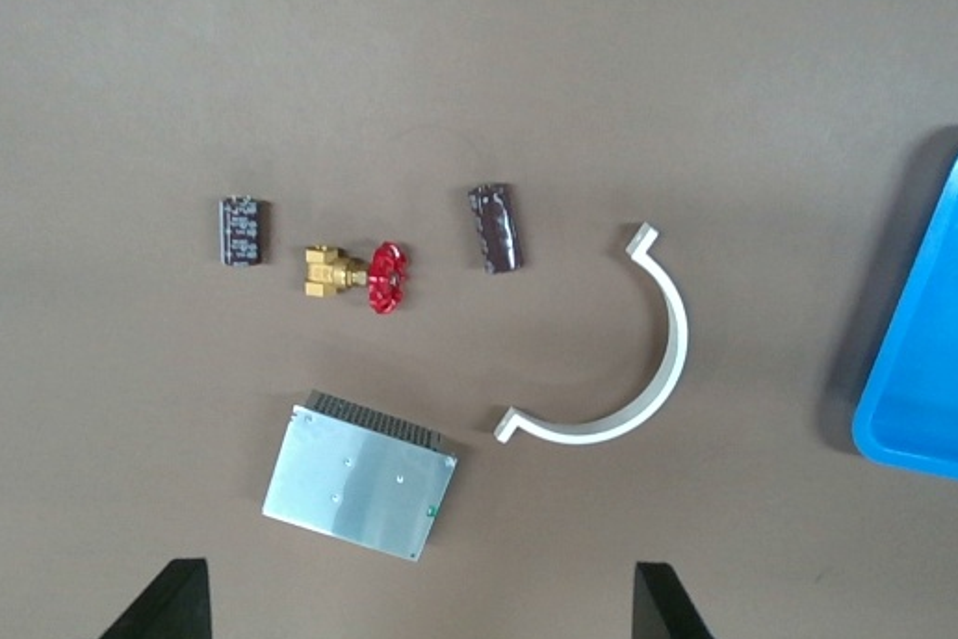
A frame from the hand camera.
Operator: With a tolerance of 4 cm, is the gripper pointed at the metal box at pixel x=362, y=474?
Robot: no
Operator: How far ahead along the tool axis is the metal box at pixel x=362, y=474 from the TCP? Measure in cm. Reply in plain English.
Robot: Estimated 38.4 cm.
